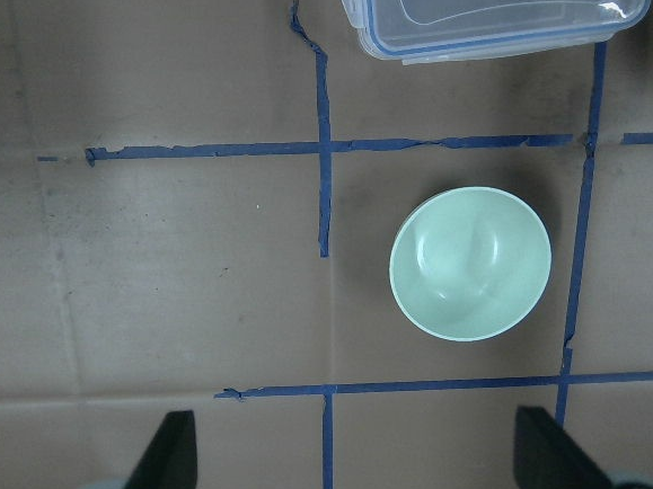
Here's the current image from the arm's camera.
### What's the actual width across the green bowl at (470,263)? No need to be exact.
0.13 meters

